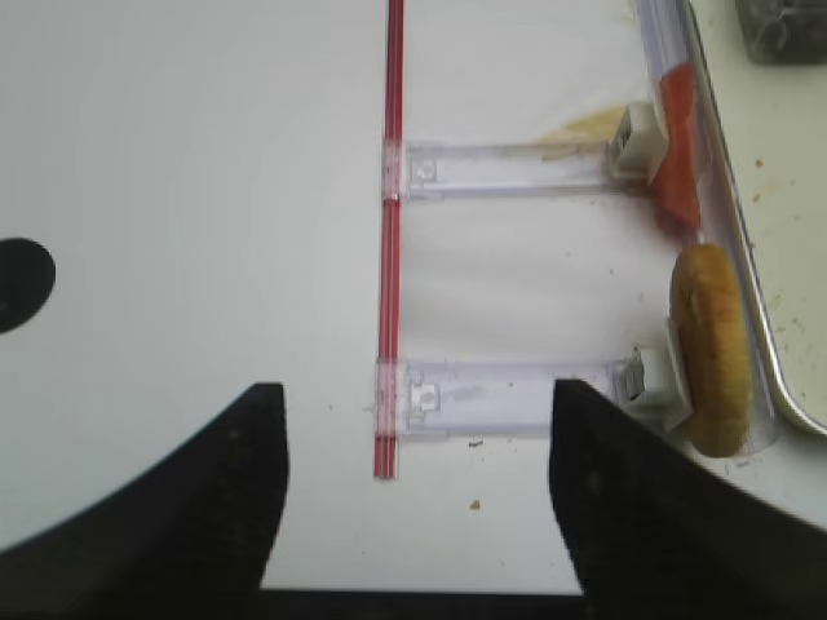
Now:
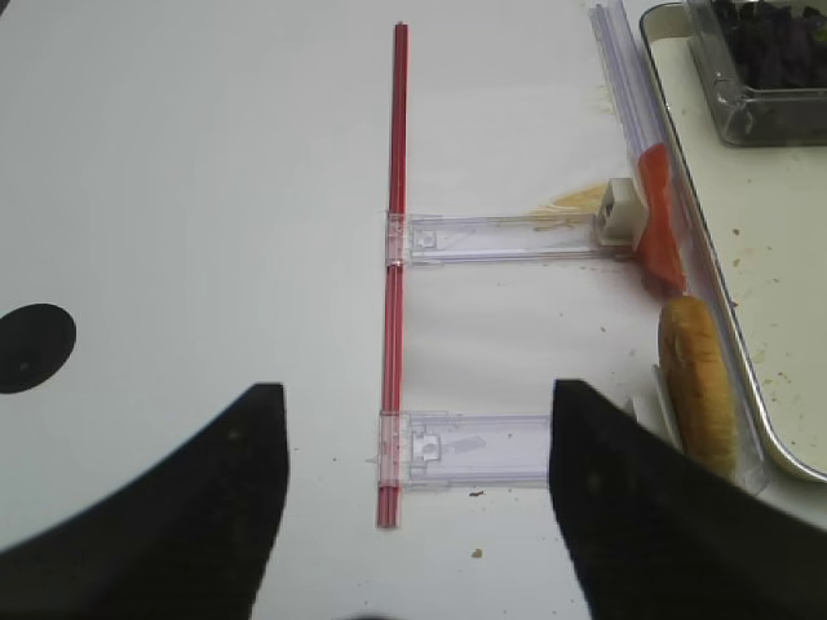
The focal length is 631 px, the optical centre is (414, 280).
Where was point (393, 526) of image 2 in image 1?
[390, 477]
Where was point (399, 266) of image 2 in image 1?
[397, 200]
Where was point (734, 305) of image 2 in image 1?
[752, 246]
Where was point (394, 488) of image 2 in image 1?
[392, 439]
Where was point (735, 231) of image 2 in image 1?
[758, 163]
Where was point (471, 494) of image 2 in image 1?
[469, 444]
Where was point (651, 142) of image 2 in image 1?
[675, 60]
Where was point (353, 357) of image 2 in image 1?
[347, 300]
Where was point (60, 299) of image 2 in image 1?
[33, 234]
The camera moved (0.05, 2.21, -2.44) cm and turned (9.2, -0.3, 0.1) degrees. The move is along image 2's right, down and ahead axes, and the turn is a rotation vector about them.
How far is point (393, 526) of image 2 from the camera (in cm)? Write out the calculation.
In image 1: (390, 477)
Lens distortion: small
Without the rotation = (390, 477) rotated by (-9.2, 0.3, -0.1) degrees = (392, 595)
Parallax in y = 595 − 526 = 69 px
Pixels from centre = 595 − 280 = 315 px
Depth = (focal length × move down − pixels from centre × move ahead) ÷ parallax = (631 × 2.21 − 315 × (-2.44)) ÷ 69 = (1394.51 − (-768.6)) ÷ 69 = 2163.11 ÷ 69 = 31.3 cm
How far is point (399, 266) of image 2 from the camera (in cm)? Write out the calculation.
In image 1: (397, 200)
Lens distortion: small
Without the rotation = (397, 200) rotated by (-9.2, 0.3, -0.1) degrees = (400, 302)
Parallax in y = 302 − 266 = 36 px
Pixels from centre = 302 − 280 = 22 px
Depth = (focal length × move down − pixels from centre × move ahead) ÷ parallax = (631 × 2.21 − 22 × (-2.44)) ÷ 36 = (1394.51 − (-53.68)) ÷ 36 = 1448.19 ÷ 36 = 40.2 cm
